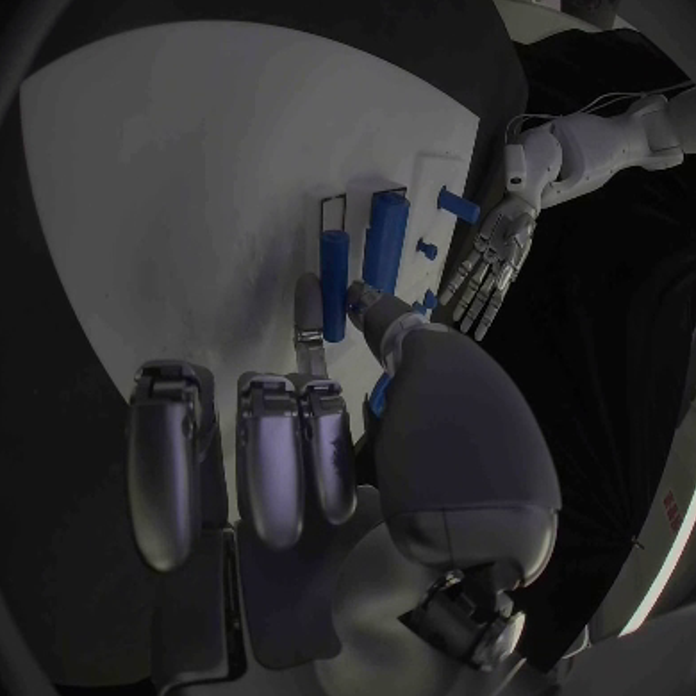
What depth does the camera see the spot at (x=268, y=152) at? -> 9.2 cm.
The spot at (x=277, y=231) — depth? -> 11.5 cm.
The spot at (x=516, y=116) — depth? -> 37.2 cm.
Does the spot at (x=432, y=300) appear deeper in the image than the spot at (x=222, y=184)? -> Yes.
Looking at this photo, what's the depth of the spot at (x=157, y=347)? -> 8.9 cm.
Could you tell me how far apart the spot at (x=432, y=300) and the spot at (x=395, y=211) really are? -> 19.8 cm.
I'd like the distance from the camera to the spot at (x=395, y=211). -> 13.6 cm.
